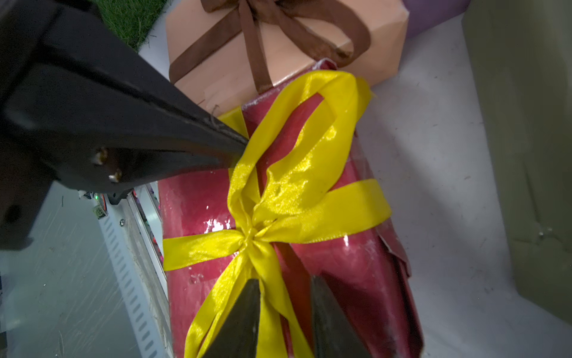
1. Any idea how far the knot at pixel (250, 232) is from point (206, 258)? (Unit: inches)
That's roughly 1.5 in.
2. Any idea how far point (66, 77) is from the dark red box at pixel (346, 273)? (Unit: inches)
That's roughly 4.8 in.
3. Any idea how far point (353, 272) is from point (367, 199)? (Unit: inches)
That's roughly 1.2 in.
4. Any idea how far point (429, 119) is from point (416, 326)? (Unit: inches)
That's roughly 5.0 in.
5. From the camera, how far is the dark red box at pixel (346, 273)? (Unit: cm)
It's 8.8 cm away.
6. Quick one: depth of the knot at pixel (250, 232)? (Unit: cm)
Its depth is about 10.3 cm.
